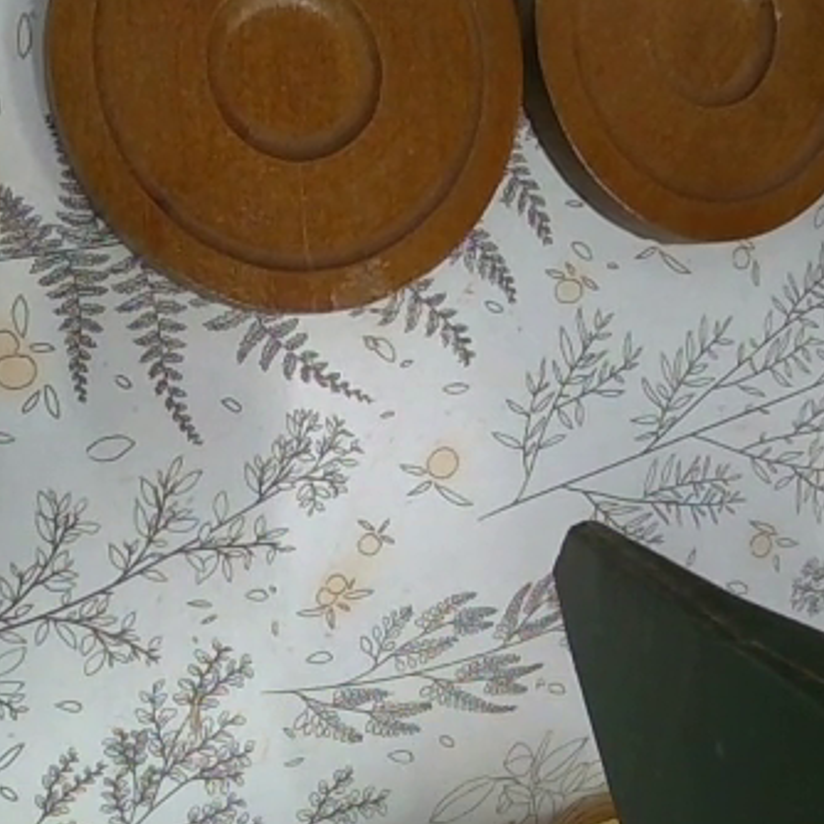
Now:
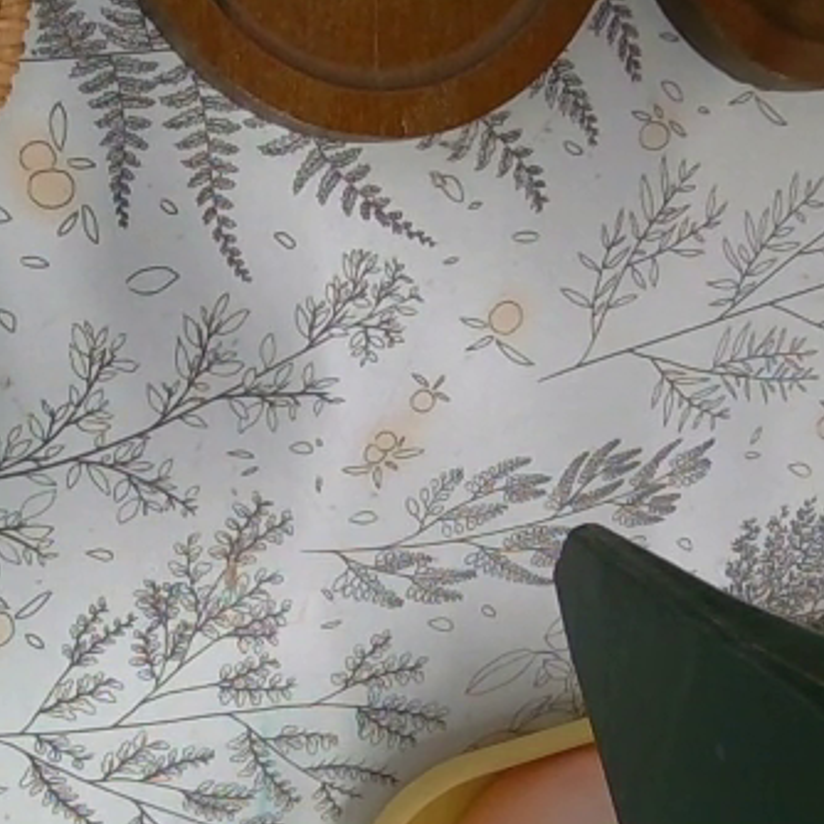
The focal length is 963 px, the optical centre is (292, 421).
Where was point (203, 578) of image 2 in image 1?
[168, 724]
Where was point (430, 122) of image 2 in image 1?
[357, 295]
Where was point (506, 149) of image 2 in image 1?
[432, 311]
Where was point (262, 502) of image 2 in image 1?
[222, 648]
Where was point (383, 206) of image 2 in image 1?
[321, 369]
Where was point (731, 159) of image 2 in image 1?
[642, 307]
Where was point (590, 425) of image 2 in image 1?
[531, 558]
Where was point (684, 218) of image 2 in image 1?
[603, 362]
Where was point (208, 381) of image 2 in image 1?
[166, 537]
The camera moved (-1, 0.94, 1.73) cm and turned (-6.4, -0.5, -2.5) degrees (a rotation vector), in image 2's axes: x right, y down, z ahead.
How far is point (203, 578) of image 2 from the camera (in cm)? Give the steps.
Same point in image 1: (168, 724)
Lens distortion: small
Without the rotation = (168, 724) rotated by (6.4, 0.5, 2.5) degrees = (169, 604)
Shift in x = 169 - 203 = -34 px
Pixels from centre = 169 - 292 = -123 px
Depth = (focal length · move right - pixels from centre · move ahead) / shift = (963 · (-1) - (-123) · 1.73) / (-34) = (-963 - (-212.79)) / (-34) = -750.21 / (-34) = 22.1 cm
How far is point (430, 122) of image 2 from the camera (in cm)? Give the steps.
Same point in image 1: (357, 295)
Lens distortion: small
Without the rotation = (357, 295) rotated by (6.4, 0.5, 2.5) degrees = (375, 187)
Shift in y = 187 - 122 = 65 px
Pixels from centre = 187 - 421 = -234 px
Depth = (focal length · move down - pixels from centre · move ahead) / shift = (963 · 0.94 - (-234) · 1.73) / 65 = (905.22 - (-404.82)) / 65 = 1310.04 / 65 = 20.2 cm
